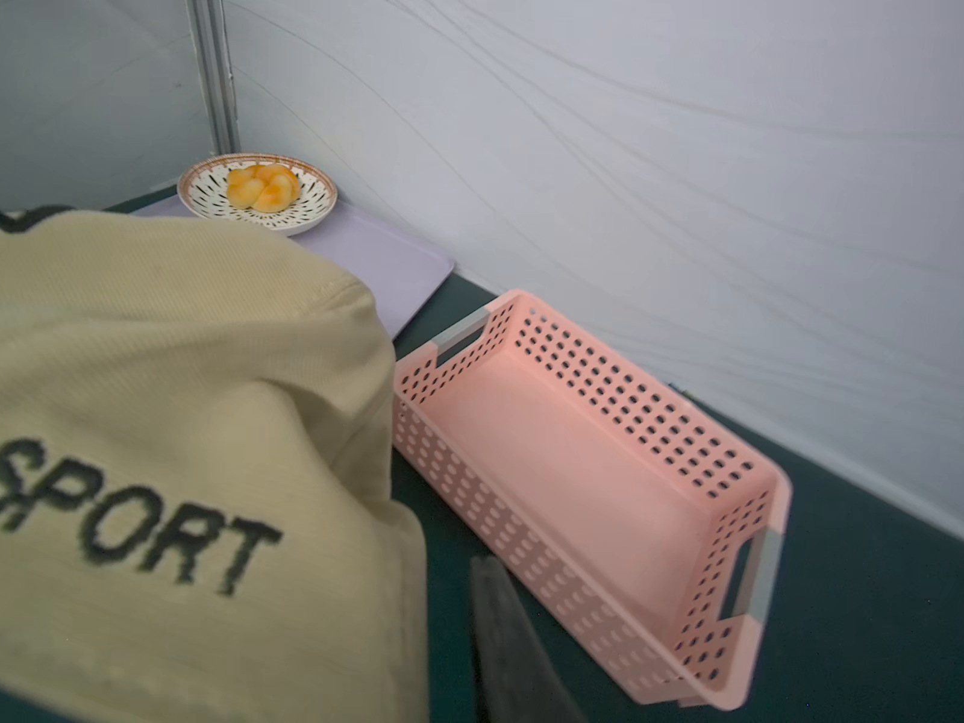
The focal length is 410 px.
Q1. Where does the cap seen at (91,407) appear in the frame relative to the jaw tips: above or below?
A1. The cap seen at (91,407) appears above the jaw tips in the frame.

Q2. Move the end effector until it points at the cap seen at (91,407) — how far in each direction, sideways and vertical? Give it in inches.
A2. 2.6 in to the left and 1.8 in up, roughly.

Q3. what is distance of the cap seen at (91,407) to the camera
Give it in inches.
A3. 3.0 in.

